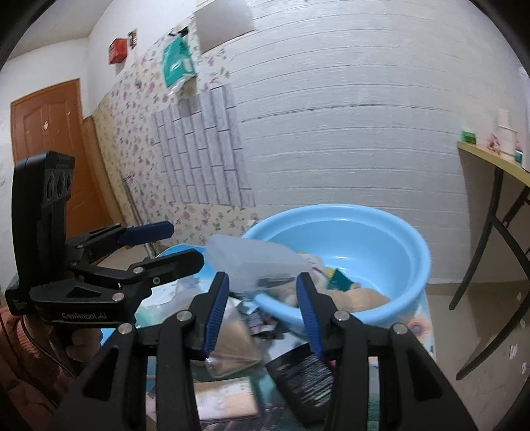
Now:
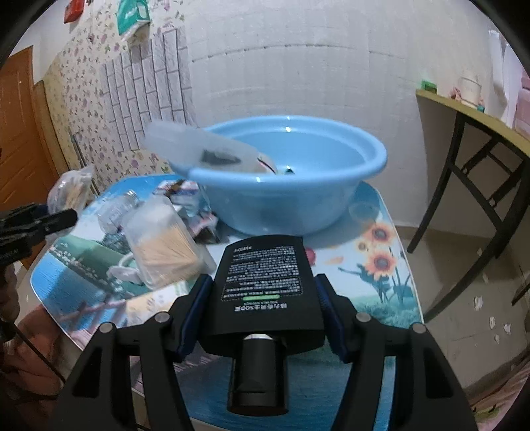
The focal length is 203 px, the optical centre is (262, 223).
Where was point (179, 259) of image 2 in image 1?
[242, 357]
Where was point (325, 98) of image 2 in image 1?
[372, 161]
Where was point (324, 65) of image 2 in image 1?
[370, 127]
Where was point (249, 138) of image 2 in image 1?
[305, 228]
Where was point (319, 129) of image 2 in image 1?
[370, 220]
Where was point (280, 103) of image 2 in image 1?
[330, 168]
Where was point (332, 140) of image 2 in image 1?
[383, 233]
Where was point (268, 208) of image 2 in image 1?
hidden
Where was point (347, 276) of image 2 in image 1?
hidden
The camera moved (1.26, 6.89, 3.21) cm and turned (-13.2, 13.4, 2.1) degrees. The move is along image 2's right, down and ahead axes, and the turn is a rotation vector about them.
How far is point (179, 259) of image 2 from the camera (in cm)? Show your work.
Same point in image 1: (242, 357)
Lens distortion: too large to triangulate
Depth ~ 17.2 cm
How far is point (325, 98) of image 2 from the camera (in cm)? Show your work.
Same point in image 1: (372, 161)
Lens distortion: too large to triangulate
Depth ~ 61.0 cm
